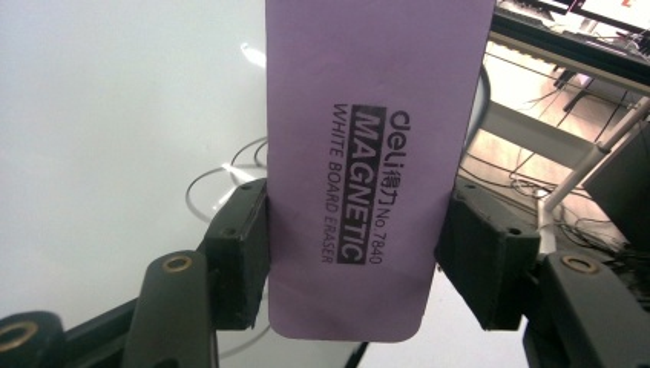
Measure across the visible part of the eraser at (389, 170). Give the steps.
Real size ~ 4.8 cm
Edge pixels: (269, 170), (456, 170)
Size in the image = 456 - 269 = 187 px
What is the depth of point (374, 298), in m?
0.097
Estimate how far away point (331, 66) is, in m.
0.078
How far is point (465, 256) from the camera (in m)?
0.079
